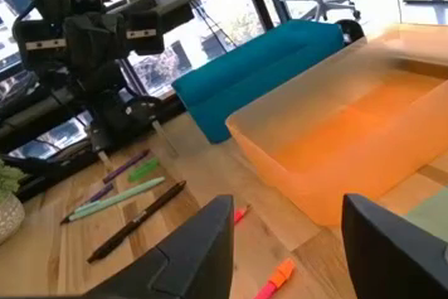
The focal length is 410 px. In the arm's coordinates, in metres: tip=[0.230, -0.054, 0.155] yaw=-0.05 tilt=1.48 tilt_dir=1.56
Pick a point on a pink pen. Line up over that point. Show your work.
Pink pen: pixel (285, 270)
Going straight down, the gripper lands: below the picture
Offset right in the picture ≈ -0.055 m
Offset up in the picture ≈ 0.158 m
Picture right, in the arm's axes = (cos(yaw), sin(yaw)) = (cos(-0.05), sin(-0.05)) = (0.999, -0.050)
Picture up, in the arm's axes = (-sin(yaw), cos(yaw)) = (0.050, 0.999)
Move = offset right × picture right + offset up × picture up = -0.055 × (0.999, -0.050) + 0.158 × (0.050, 0.999) = (-0.047, 0.161) m
New position = tip + move = (0.230, -0.054) + (-0.047, 0.161) = (0.183, 0.107) m
Length of the move = √((-0.047)² + 0.161²) = 0.168 m
Lined up before moving (within 0.02 m)? 0.168 ≥ 0.02, so no
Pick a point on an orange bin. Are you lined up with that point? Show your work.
Orange bin: pixel (365, 116)
Going straight down, the gripper lands: below the picture
Offset right in the picture ≈ 0.063 m
Offset up in the picture ≈ 0.364 m
Picture right, in the arm's axes = (cos(yaw), sin(yaw)) = (cos(-0.05), sin(-0.05)) = (0.999, -0.050)
Picture up, in the arm's axes = (-sin(yaw), cos(yaw)) = (0.050, 0.999)
Move = offset right × picture right + offset up × picture up = 0.063 × (0.999, -0.050) + 0.364 × (0.050, 0.999) = (0.081, 0.360) m
New position = tip + move = (0.230, -0.054) + (0.081, 0.360) = (0.311, 0.306) m
Length of the move = √(0.081² + 0.360²) = 0.369 m
Lined up (within 0.02 m)? 0.369 ≥ 0.02, so no
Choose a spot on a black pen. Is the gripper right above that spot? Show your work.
Black pen: pixel (164, 198)
Going straight down, the gripper lands: below the picture
Offset right in the picture ≈ -0.201 m
Offset up in the picture ≈ 0.332 m
Picture right, in the arm's axes = (cos(yaw), sin(yaw)) = (cos(-0.05), sin(-0.05)) = (0.999, -0.050)
Picture up, in the arm's axes = (-sin(yaw), cos(yaw)) = (0.050, 0.999)
Move = offset right × picture right + offset up × picture up = -0.201 × (0.999, -0.050) + 0.332 × (0.050, 0.999) = (-0.184, 0.342) m
New position = tip + move = (0.230, -0.054) + (-0.184, 0.342) = (0.046, 0.288) m
Length of the move = √((-0.184)² + 0.342²) = 0.388 m
Lined up (within 0.02 m)? 0.388 ≥ 0.02, so no
